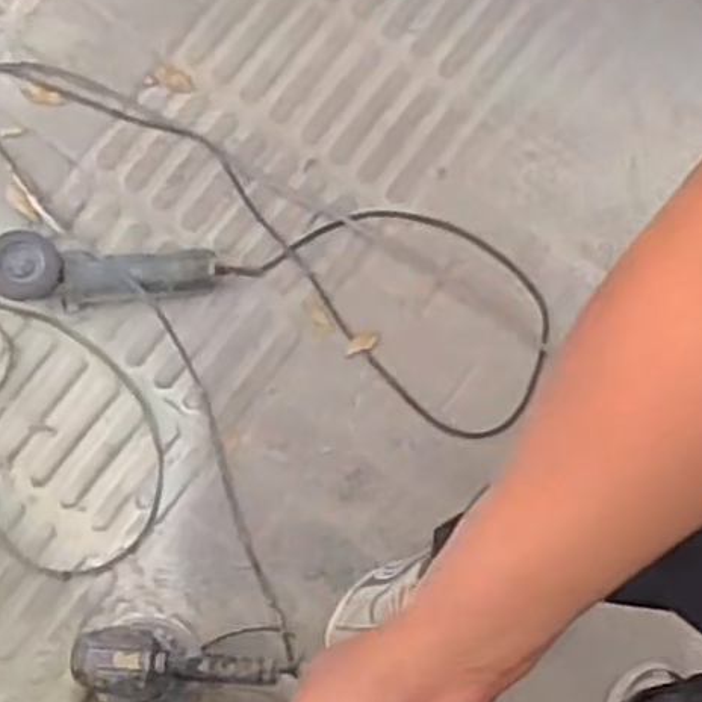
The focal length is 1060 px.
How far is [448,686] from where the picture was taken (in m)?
0.524

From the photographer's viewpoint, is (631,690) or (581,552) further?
(631,690)

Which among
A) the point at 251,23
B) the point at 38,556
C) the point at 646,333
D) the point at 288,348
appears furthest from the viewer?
the point at 251,23

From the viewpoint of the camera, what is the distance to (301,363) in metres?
1.425

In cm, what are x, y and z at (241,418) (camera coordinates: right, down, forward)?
(-14.6, 9.1, 139.0)

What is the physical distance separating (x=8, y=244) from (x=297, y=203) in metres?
0.396

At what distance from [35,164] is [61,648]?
0.660m

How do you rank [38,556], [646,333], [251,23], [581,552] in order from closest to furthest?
1. [646,333]
2. [581,552]
3. [38,556]
4. [251,23]

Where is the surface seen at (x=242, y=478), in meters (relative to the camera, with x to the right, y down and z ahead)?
(-0.141, 0.168, 1.361)

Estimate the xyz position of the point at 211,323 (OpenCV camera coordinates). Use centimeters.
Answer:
(-18.8, -3.3, 141.7)

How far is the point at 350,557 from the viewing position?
134.2cm

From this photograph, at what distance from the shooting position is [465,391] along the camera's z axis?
1445 mm

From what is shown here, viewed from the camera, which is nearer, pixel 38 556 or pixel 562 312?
pixel 38 556

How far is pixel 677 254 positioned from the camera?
1.346ft

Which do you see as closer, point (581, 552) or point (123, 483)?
point (581, 552)

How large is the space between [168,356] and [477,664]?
93.1cm

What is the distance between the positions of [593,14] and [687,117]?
201mm

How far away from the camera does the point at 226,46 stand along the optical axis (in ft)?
5.124

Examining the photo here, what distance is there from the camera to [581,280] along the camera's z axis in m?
1.530

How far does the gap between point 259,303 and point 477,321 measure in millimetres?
298

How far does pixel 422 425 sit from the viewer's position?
4.633 feet

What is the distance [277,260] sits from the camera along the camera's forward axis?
1459mm

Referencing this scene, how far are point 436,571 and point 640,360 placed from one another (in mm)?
145
